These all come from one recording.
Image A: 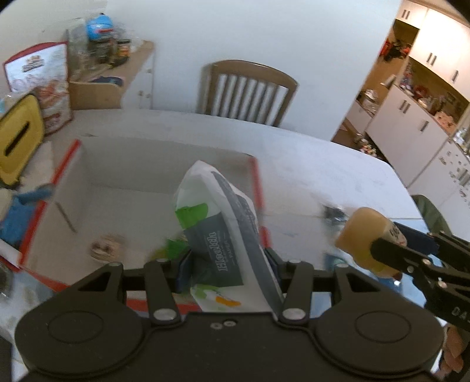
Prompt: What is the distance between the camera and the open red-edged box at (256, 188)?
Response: 292 millimetres

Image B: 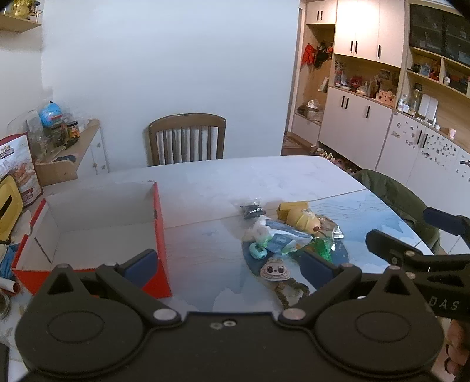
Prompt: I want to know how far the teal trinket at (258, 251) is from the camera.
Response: 422 millimetres

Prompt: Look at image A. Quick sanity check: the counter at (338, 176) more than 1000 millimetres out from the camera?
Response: nope

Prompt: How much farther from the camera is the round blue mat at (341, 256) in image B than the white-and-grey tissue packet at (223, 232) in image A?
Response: 335 millimetres

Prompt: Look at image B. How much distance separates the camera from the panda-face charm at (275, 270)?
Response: 373 millimetres

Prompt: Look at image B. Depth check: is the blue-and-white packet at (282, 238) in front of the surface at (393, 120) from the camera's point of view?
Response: yep

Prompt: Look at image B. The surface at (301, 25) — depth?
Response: 2323 millimetres

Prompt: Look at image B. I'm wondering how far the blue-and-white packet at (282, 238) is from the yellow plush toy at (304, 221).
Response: 69 millimetres

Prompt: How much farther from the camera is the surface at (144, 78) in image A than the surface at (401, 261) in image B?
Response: 669 millimetres

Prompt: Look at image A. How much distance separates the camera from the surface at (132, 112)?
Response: 506 millimetres

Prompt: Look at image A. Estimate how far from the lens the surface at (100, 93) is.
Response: 466 millimetres

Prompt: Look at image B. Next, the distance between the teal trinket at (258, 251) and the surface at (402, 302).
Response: 378 millimetres

